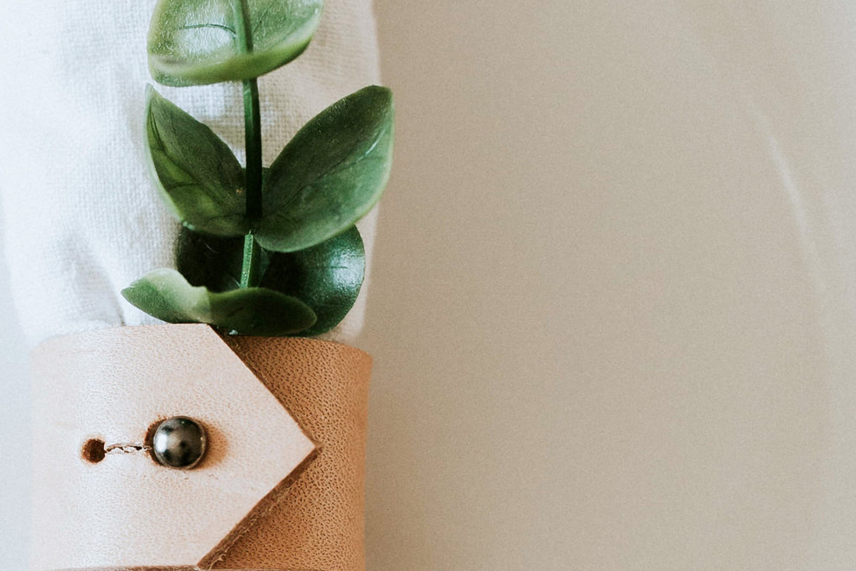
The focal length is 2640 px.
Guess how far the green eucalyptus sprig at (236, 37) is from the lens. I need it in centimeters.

I'd say 32.2 cm.

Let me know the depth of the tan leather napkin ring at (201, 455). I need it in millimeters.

Depth: 321 mm.

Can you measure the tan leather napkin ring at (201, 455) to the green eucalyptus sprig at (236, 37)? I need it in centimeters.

5.1 cm or so.

